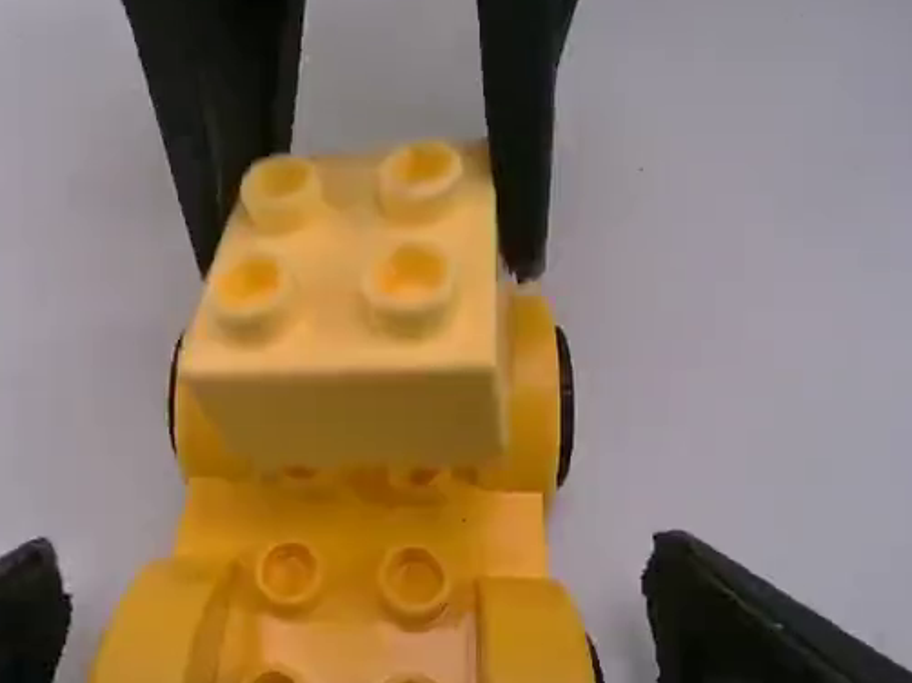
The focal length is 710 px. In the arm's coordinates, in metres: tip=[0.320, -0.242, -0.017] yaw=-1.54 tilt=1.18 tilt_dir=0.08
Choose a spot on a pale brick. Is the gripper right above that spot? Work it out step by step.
Pale brick: at (347, 415)
Spot straight below the gripper: (357, 574)
Error right in the image ~ 0.002 m
Error up in the image ~ 0.010 m
Image right, in the arm's axes = (cos(yaw), sin(yaw)) = (cos(-1.54), sin(-1.54)) = (0.031, -1.000)
Image up, in the arm's axes = (-sin(yaw), cos(yaw)) = (1.000, 0.031)
Move = error right * image right + error up * image up = 0.002 * (0.031, -1.000) + 0.010 * (1.000, 0.031) = (0.010, -0.002) m
Target = tip + move = (0.320, -0.242) + (0.010, -0.002) = (0.330, -0.244) m
Length of the move = sqrt(0.010**2 + (-0.002)**2) = 0.010 m
Lined up (within 0.02 m)? 0.010 < 0.02, so yes
